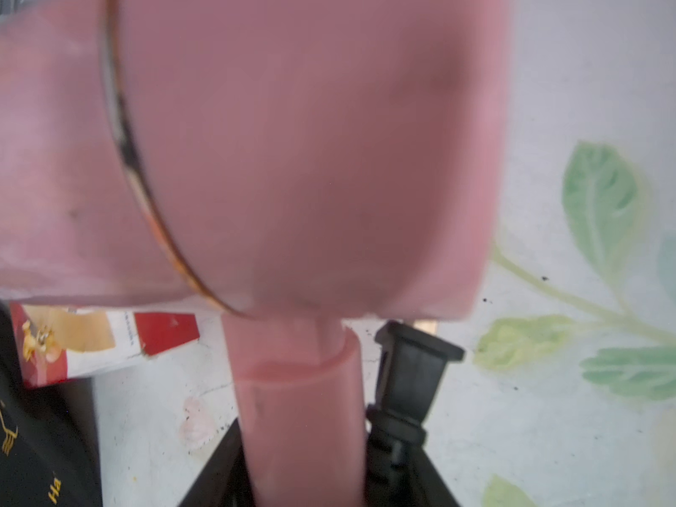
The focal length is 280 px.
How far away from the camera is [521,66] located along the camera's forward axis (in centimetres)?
14.2

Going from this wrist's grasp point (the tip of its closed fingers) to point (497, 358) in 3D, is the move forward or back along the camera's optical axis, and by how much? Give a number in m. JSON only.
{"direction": "forward", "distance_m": 0.052}

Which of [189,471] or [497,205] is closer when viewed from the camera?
[497,205]

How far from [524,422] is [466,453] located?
1.23 inches

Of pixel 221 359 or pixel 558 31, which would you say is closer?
pixel 558 31

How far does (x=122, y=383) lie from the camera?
0.220 metres

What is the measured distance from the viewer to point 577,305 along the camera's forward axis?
0.447 ft

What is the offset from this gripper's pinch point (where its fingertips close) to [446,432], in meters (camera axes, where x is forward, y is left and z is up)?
(0.058, -0.064, -0.033)

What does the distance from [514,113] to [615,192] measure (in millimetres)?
52

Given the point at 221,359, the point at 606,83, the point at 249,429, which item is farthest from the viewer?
the point at 221,359

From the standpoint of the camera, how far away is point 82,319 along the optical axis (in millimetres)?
172

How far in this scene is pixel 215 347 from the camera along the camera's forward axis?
0.192 metres

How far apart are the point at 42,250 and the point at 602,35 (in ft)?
0.685

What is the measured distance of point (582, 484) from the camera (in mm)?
135

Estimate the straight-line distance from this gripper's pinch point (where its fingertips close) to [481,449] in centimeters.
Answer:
10.3

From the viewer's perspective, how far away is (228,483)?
6.4 centimetres

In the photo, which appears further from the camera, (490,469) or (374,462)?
(490,469)

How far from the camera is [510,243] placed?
143 millimetres

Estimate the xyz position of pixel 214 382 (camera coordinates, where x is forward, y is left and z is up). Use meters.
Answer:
(0.192, 0.088, -0.086)

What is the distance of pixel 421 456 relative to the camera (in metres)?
0.074

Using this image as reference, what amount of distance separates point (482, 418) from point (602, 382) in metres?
0.052

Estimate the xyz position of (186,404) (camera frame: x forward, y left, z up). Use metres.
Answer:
(0.200, 0.114, -0.106)

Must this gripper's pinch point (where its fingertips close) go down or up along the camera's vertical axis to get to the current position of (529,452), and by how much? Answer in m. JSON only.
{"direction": "down", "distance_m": 0.034}

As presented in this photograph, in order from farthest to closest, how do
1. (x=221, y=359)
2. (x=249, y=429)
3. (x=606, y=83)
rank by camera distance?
1. (x=221, y=359)
2. (x=606, y=83)
3. (x=249, y=429)

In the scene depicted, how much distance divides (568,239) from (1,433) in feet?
1.683

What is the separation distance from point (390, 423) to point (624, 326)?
12.2 centimetres

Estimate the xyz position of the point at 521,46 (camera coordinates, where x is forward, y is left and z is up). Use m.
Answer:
(0.142, -0.084, 0.088)
